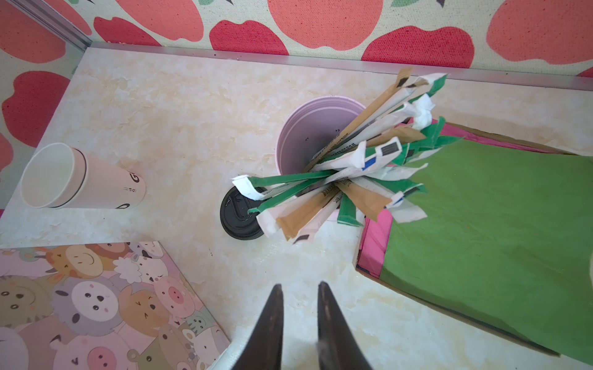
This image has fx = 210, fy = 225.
The distance separating the cup at pixel (69, 179) from the fingertips is 14.2 inches.
